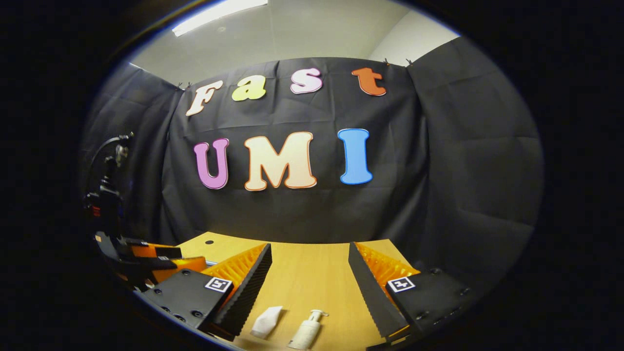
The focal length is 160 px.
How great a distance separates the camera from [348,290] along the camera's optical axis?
1.351ft

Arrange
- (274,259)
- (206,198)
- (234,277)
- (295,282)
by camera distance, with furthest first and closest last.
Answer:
(206,198)
(274,259)
(295,282)
(234,277)

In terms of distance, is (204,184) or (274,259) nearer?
(274,259)

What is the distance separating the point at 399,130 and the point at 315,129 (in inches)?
19.72

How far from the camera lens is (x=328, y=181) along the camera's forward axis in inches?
32.42

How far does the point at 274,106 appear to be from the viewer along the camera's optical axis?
2.900 ft

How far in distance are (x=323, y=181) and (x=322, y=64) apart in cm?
100.3

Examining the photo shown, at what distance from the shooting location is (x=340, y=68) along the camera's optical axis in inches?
33.59

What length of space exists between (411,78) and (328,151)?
0.95 meters

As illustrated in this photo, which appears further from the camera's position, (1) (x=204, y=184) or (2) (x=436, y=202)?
(1) (x=204, y=184)

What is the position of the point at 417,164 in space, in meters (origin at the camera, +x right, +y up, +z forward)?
(0.624, 0.108, 0.773)

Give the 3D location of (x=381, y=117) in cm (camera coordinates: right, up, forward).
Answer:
(41.5, 42.4, 80.4)

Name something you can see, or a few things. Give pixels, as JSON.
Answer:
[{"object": "white pump bottle", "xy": [306, 332]}]

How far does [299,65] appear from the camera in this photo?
2.936 feet

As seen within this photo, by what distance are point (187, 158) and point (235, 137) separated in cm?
45.7

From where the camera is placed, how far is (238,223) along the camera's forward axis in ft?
2.86

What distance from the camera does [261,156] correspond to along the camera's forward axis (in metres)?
0.84

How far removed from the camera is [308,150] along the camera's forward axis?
837 millimetres
